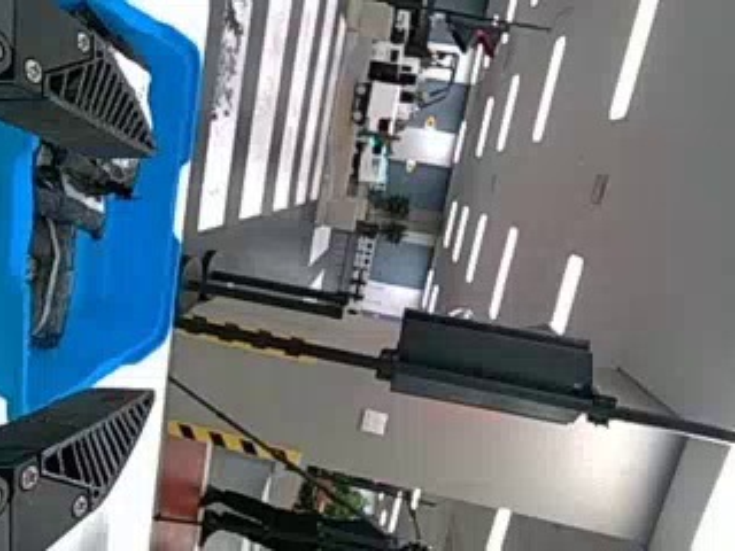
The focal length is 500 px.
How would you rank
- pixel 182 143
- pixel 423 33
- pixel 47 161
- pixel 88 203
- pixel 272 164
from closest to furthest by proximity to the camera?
pixel 47 161 < pixel 88 203 < pixel 182 143 < pixel 272 164 < pixel 423 33

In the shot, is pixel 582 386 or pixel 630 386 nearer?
pixel 582 386

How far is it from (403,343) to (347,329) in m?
1.162

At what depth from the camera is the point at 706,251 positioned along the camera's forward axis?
2.837 m

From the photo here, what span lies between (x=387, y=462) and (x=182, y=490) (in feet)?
4.917

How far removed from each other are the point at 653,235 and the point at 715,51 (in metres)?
1.152

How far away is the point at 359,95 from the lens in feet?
26.560

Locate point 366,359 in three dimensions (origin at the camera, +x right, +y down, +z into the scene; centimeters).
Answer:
(-0.9, 31.3, 186.4)

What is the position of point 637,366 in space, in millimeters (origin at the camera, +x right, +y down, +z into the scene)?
(1679, 569, 3245)

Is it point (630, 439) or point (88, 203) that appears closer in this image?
point (88, 203)

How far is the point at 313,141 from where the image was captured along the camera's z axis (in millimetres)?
5622

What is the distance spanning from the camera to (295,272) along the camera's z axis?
6112 mm

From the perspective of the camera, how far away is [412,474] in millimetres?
2772

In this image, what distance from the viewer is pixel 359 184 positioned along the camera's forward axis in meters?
9.633

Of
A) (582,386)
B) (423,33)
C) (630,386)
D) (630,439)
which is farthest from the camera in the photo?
(423,33)

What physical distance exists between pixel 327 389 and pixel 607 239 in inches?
103.51

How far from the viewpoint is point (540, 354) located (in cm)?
192.0

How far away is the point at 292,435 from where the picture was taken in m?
2.783

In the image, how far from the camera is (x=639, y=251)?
353.7 cm

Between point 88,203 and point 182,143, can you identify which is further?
point 182,143

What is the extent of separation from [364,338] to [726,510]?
1.814m

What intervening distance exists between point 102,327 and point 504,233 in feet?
23.360

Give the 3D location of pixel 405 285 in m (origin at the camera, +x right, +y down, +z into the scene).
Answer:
(0.693, 0.194, 9.539)
